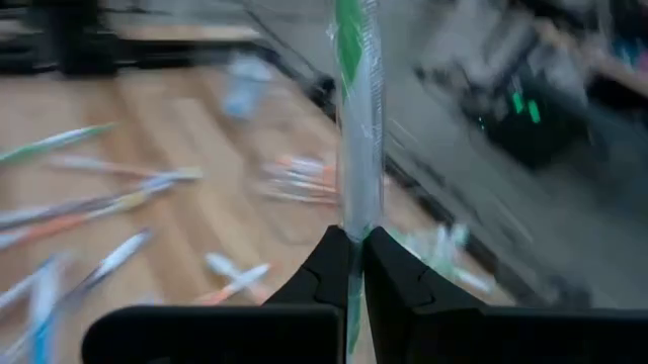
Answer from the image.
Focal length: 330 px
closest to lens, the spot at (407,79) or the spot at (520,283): the spot at (520,283)
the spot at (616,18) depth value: 2.38 m
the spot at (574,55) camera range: 2.52 m
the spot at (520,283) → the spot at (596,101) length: 2.94 m
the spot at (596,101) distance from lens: 2.59 m
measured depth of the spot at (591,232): 2.26 m
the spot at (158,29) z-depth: 0.69 m
